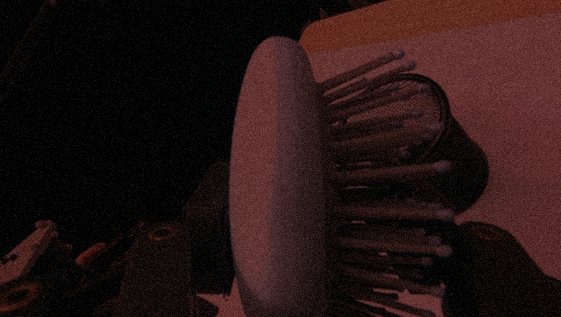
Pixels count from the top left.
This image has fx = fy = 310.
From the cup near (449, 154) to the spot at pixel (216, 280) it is 191 millimeters.
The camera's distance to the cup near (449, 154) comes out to 210 millimeters.
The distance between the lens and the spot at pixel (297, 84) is 67 millimeters.
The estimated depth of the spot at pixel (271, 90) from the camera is 66 millimeters.
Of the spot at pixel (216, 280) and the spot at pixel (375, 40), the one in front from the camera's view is the spot at pixel (216, 280).
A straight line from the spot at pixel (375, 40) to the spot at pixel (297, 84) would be 438 millimeters long.
